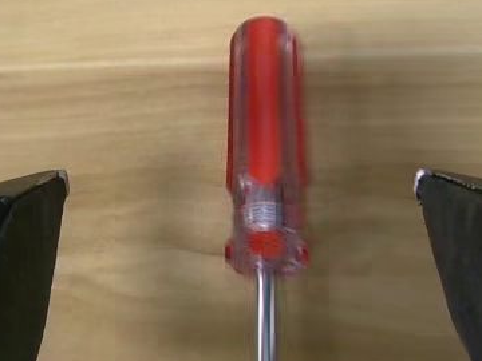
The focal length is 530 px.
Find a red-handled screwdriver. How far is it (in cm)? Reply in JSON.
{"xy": [267, 153], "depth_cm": 14.3}
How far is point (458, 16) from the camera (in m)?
0.178
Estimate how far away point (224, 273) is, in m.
0.143
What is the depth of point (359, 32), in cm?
17.8
